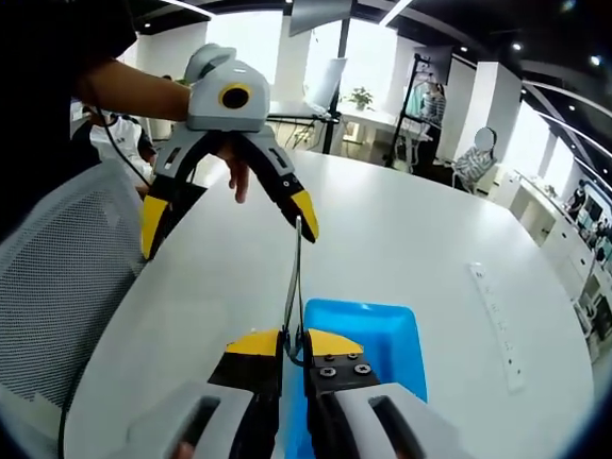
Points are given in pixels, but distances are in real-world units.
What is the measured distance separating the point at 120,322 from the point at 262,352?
243 mm

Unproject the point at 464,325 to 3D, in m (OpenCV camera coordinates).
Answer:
(0.251, 0.150, 0.264)

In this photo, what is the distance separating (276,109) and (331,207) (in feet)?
1.68

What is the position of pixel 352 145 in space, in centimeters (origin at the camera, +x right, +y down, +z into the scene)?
(75.1, -134.0, 334.4)

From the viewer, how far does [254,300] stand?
0.872 ft

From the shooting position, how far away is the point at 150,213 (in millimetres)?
143

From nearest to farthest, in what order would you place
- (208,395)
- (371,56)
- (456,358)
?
1. (208,395)
2. (456,358)
3. (371,56)

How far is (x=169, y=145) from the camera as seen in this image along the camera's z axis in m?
0.16

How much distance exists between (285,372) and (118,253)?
0.916 ft

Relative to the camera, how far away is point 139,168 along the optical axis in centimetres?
70.7

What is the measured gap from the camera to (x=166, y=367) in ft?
0.56

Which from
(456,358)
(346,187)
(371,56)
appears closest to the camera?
(456,358)

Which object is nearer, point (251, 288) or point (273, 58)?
point (251, 288)

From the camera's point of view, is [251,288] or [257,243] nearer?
[251,288]

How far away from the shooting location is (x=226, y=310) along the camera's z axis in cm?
24.5

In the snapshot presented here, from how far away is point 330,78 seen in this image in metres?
0.73

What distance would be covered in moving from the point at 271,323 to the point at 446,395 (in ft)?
0.80

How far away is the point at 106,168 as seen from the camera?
218 millimetres

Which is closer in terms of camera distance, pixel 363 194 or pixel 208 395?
pixel 208 395

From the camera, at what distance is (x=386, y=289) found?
31.1 cm

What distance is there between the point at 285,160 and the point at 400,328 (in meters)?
0.22

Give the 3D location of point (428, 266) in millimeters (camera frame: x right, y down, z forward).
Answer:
(224, 66, 364)

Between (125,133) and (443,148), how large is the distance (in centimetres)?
437.1
